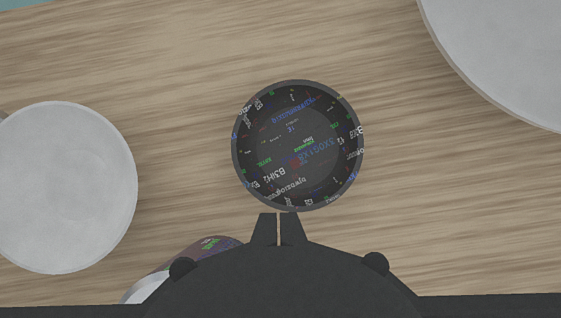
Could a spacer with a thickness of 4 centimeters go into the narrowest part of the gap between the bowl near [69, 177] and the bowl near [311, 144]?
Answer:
yes
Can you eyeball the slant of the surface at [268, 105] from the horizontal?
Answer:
58 deg
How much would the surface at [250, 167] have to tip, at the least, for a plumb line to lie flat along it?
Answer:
32 deg
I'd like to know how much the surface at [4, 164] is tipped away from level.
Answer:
43 deg
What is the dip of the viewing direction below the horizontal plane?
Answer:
86 deg
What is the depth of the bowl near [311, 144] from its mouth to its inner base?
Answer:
3 centimeters
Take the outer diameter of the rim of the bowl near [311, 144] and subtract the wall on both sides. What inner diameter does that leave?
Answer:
9 centimeters
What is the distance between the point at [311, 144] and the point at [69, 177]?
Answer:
21 centimeters
